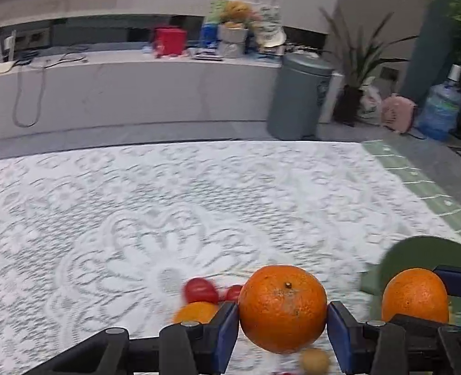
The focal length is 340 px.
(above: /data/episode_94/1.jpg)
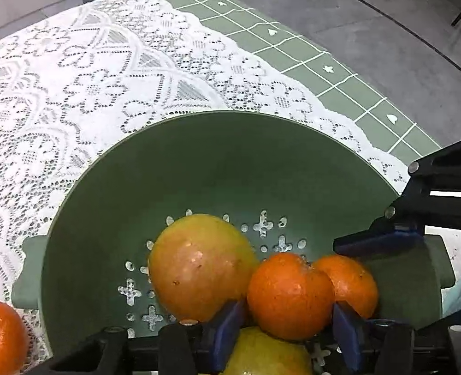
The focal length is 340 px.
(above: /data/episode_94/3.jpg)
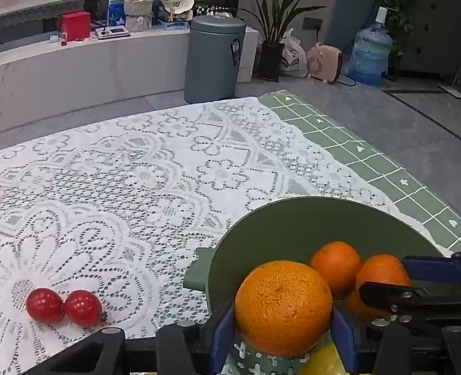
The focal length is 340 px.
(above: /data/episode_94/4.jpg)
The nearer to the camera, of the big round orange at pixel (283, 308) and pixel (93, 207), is the big round orange at pixel (283, 308).
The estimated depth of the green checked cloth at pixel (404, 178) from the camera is 49 cm.
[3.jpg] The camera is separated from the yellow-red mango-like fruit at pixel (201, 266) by 16 cm.
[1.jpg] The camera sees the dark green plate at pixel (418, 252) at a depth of 31 cm.
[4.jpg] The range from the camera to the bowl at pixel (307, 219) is 29 cm.
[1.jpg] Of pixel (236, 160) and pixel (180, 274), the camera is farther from pixel (236, 160).
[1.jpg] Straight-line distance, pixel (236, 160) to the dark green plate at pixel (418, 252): 32 cm.
